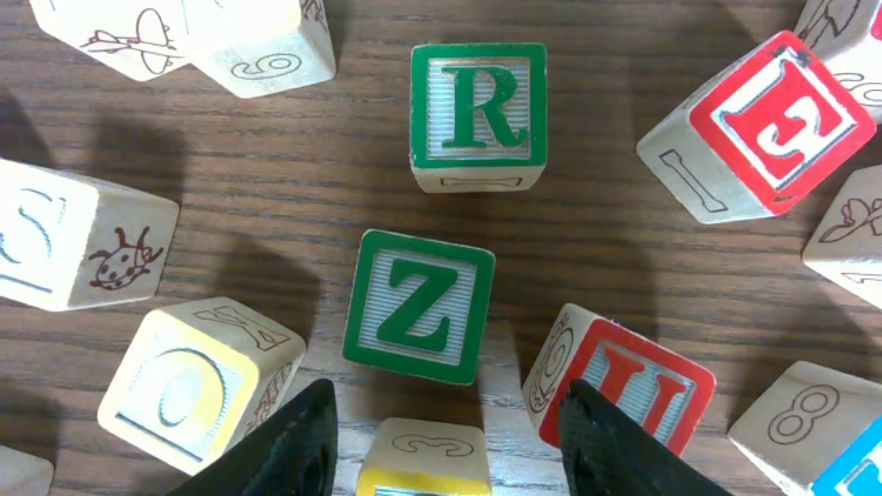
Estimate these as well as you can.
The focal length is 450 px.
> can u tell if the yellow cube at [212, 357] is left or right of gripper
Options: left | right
left
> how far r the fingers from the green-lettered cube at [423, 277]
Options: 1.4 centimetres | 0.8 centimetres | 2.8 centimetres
2.8 centimetres
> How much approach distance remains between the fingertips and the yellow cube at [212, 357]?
0.6 centimetres
